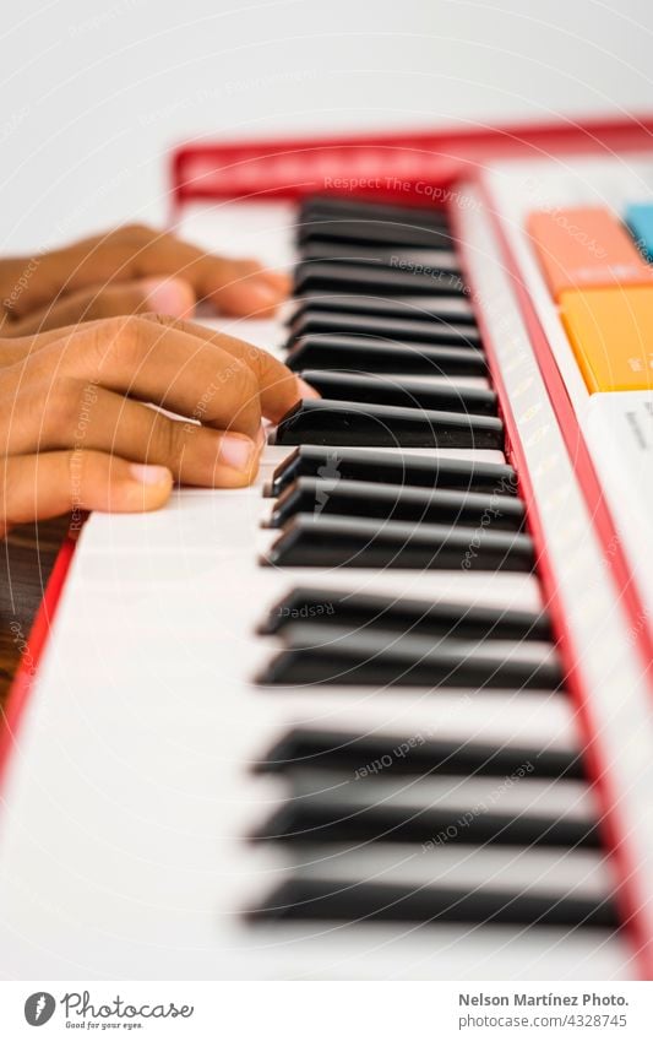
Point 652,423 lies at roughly 462mm from the camera.
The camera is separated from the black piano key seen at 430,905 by 365mm.
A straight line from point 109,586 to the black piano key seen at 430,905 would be 126mm long.
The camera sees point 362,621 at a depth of 415mm.
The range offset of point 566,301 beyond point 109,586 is 95mm.
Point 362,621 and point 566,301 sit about 165mm from each other.
